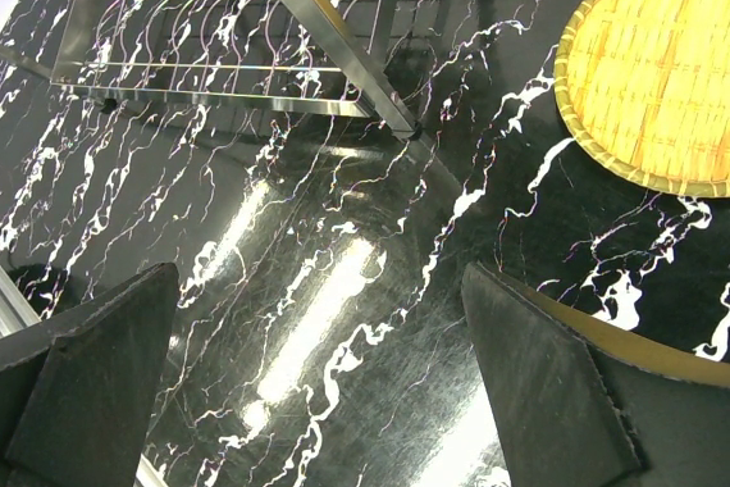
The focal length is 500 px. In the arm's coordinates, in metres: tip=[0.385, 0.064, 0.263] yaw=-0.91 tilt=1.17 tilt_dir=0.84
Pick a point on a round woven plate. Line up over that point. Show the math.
Round woven plate: pixel (643, 55)
Where the gripper would land: (462, 315)
Offset right in the image ≈ 0.141 m
Offset up in the image ≈ 0.169 m
Image right, in the arm's axes = (cos(yaw), sin(yaw)) = (cos(-0.91), sin(-0.91)) = (0.614, -0.790)
Image up, in the arm's axes = (-sin(yaw), cos(yaw)) = (0.790, 0.614)
Move = offset right × image right + offset up × image up = 0.141 × (0.614, -0.790) + 0.169 × (0.790, 0.614) = (0.220, -0.008) m
New position = tip + move = (0.385, 0.064) + (0.220, -0.008) = (0.605, 0.056) m
Distance to move = √(0.220² + (-0.008)²) = 0.220 m
Lined up to begin with (within 0.02 m)? 0.220 ≥ 0.02, so no
